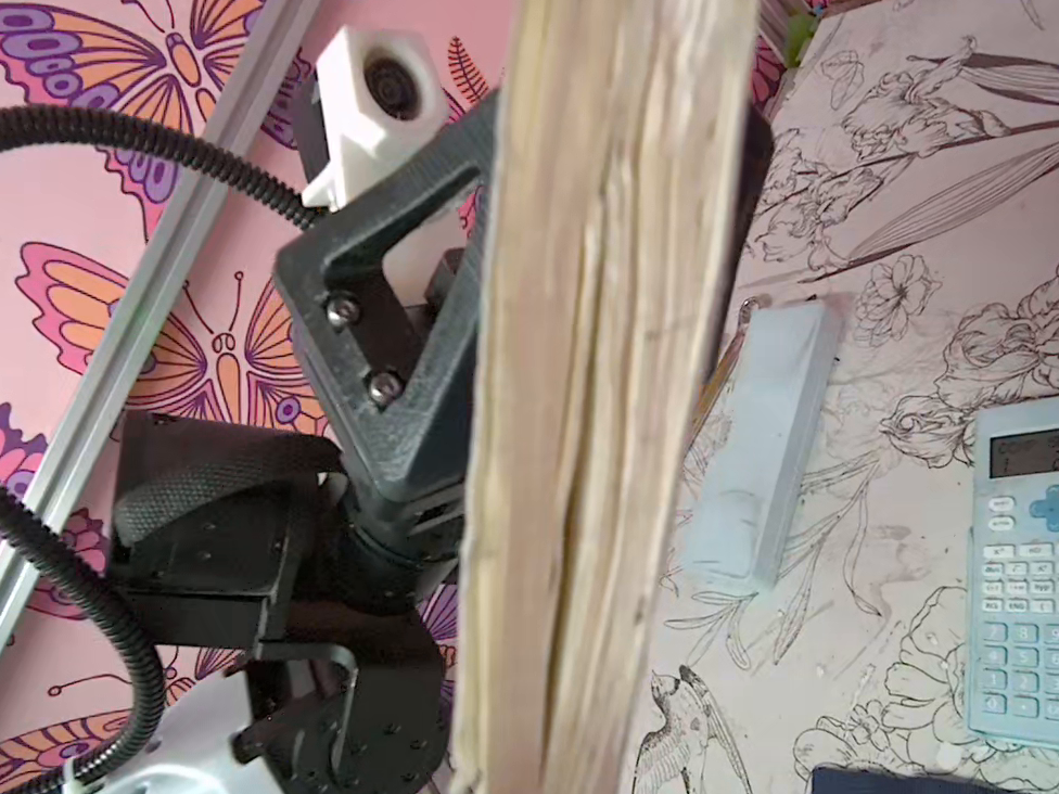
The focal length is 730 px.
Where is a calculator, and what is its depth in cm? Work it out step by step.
Location: (1033, 650)
Endpoints: (1017, 743), (1045, 399)
Apparent size = √((1045 - 1017)² + (743 - 399)²) = 345 px
True size ≈ 16.2 cm
Depth = focal length × true size / apparent size = 730 × 16.2 / 345 = 34.3 cm
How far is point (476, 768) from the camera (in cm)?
7.2
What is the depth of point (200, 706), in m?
0.272
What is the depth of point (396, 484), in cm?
15.2
